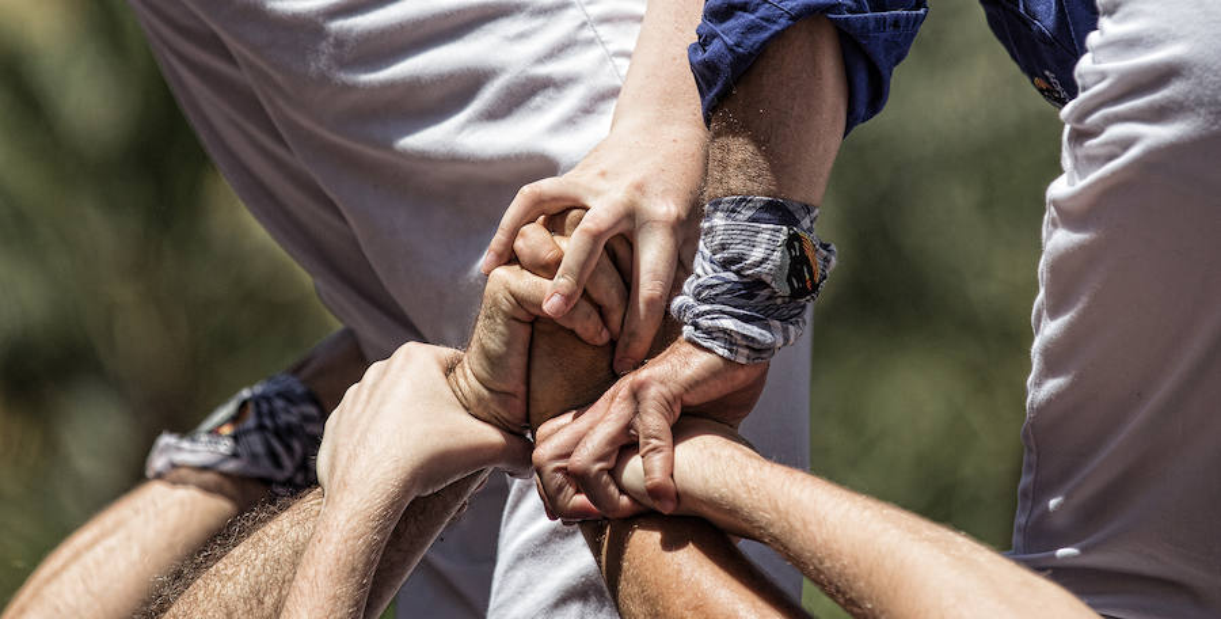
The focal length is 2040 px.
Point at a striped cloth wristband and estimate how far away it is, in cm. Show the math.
Location: (753, 277)
Endpoints: (715, 352), (790, 200)
Apparent size = √((790 - 715)² + (352 - 200)²) = 169 px
Real size ≈ 9.0 cm
Depth = focal length × real size / apparent size = 2040 × 9.0 / 169 = 108.6 cm
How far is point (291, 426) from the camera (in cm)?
153.8
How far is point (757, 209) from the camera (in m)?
1.087
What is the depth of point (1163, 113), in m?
0.942
